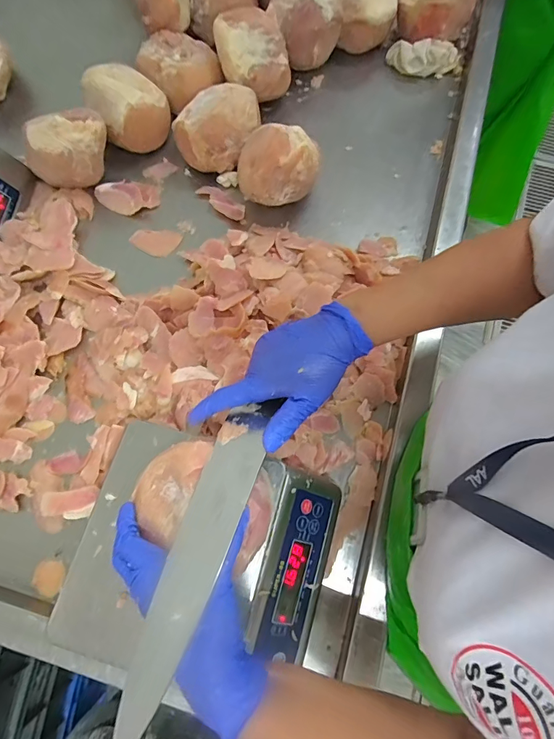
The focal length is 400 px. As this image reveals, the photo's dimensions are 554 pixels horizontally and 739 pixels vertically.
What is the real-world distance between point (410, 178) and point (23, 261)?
635mm

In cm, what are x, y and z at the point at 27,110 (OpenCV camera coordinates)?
(-51.0, -52.9, 82.0)

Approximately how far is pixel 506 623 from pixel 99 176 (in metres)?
0.757

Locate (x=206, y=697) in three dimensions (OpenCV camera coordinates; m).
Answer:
(-0.045, 0.209, 0.256)

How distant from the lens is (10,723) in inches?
29.25

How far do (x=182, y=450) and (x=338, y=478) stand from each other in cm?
25.1

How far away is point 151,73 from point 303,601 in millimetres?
852

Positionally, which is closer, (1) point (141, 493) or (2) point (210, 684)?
(2) point (210, 684)

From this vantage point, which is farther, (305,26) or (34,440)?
(305,26)

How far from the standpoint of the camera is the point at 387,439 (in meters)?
0.517

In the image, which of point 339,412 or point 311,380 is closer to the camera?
point 311,380

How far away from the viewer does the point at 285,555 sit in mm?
441

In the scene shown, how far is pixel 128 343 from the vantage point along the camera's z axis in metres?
0.566

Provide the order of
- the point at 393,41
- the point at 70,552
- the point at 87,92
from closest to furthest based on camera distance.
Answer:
the point at 70,552 → the point at 87,92 → the point at 393,41

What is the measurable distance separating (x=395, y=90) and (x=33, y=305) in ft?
2.430

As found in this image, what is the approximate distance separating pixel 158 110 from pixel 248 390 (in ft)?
1.868

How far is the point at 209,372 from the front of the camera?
539 millimetres

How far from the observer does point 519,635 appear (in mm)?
209

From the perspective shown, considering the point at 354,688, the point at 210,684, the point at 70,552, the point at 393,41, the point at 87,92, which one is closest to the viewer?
the point at 210,684

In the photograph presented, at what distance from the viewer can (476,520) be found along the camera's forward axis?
0.251 metres

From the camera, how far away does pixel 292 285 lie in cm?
56.4

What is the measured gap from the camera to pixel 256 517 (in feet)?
1.106

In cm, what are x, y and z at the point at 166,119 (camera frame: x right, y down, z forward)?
(-18.8, -42.3, 67.9)
